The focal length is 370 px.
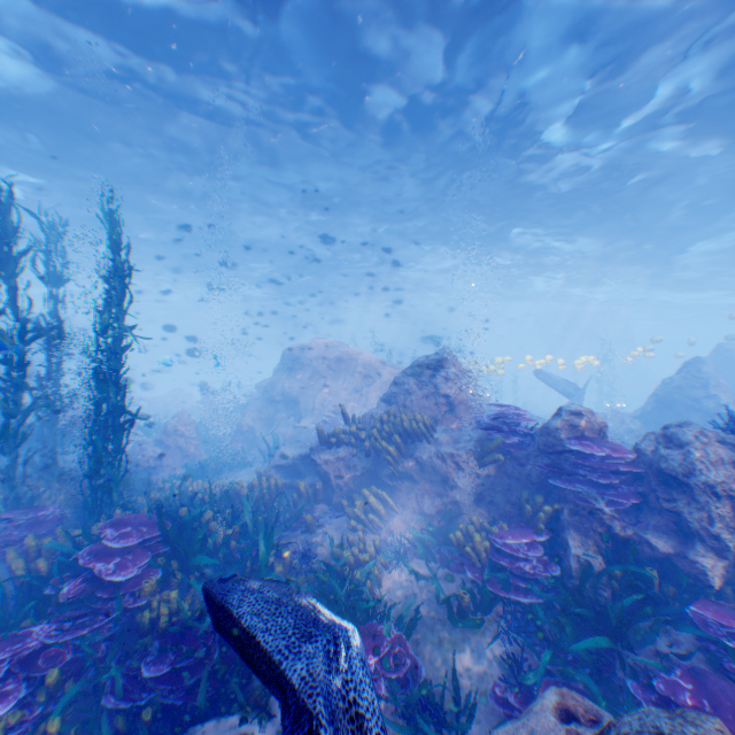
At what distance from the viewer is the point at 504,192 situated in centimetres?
1752

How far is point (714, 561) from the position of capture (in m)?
5.16

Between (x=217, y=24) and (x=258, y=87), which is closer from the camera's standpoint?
(x=217, y=24)

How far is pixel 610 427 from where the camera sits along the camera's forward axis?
14.6 metres

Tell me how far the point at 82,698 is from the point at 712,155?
22916mm

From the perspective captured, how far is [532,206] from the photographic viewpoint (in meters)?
18.9

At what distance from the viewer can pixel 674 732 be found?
1.99 m

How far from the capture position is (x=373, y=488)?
8.14m

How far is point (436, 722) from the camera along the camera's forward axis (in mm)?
4445

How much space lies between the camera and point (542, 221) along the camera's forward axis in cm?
2064

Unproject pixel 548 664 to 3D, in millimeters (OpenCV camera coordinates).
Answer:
(2499, 4102, 5078)

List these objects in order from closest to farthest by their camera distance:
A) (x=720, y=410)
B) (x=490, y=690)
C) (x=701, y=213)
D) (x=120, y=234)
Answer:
(x=490, y=690)
(x=120, y=234)
(x=720, y=410)
(x=701, y=213)

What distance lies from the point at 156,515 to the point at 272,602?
5347mm

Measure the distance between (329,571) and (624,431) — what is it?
13.1 m

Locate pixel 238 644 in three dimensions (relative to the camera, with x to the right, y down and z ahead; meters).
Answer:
(-0.76, 1.63, 2.16)

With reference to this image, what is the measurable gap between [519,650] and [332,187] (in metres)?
18.1

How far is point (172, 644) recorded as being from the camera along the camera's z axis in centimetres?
477

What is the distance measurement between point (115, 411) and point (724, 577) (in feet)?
35.4

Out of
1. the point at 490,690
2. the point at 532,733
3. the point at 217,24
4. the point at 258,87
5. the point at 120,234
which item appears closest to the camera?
the point at 532,733

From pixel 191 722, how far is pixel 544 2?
14785 mm

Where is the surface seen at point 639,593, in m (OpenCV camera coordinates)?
(3.71, 3.08, 5.02)

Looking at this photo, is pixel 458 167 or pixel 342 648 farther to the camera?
pixel 458 167

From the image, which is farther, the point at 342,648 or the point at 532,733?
the point at 532,733
